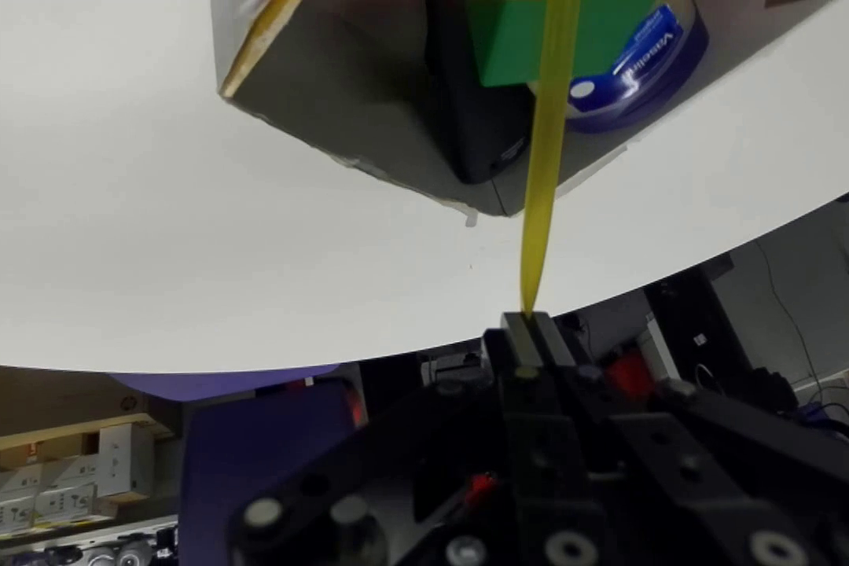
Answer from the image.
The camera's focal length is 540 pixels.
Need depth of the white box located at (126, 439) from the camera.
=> 1.77 m.
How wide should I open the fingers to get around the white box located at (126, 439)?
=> 0.17 m.
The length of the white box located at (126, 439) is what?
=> 0.25 m.
